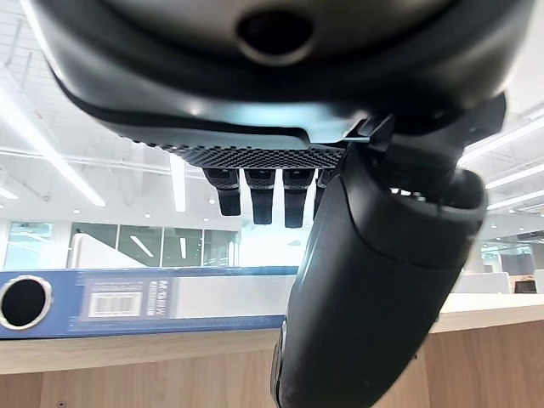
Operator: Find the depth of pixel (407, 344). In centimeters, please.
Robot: 6.3 centimeters.
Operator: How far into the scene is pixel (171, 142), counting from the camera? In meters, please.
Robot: 0.063 meters.
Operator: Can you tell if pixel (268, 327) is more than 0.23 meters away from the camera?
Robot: No.
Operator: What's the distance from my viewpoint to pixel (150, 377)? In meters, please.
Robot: 0.342 meters.
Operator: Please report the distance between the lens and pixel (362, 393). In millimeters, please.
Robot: 71 millimeters.
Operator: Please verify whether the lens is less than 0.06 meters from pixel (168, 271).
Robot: No.
